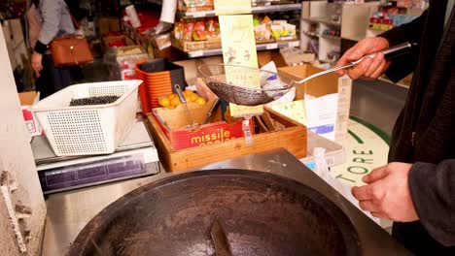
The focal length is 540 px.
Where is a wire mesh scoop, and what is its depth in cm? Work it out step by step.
Pixel: (268, 81)
Edge pixels: (210, 87), (408, 50)
Size in pixels = √((408 − 210)² + (87 − 50)²) = 201 px
Real size ≈ 47.1 cm
Distance = focal length × real size / size in pixels = 540 × 47.1 / 201 = 126.5 cm
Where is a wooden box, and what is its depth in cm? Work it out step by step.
Pixel: (231, 146)
Edge pixels: (159, 154), (305, 137)
Size in pixels = √((305 − 159)² + (154 − 137)²) = 147 px
Real size ≈ 35.4 cm
Distance = focal length × real size / size in pixels = 540 × 35.4 / 147 = 130.0 cm
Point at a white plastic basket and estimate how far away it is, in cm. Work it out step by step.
Pixel: (88, 117)
Edge pixels: (44, 130), (136, 105)
Size in pixels = √((136 − 44)² + (130 − 105)²) = 95 px
Real size ≈ 21.0 cm
Distance = focal length × real size / size in pixels = 540 × 21.0 / 95 = 119.4 cm
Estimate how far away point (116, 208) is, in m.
0.925
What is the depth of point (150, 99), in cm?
189.5
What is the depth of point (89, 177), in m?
1.199
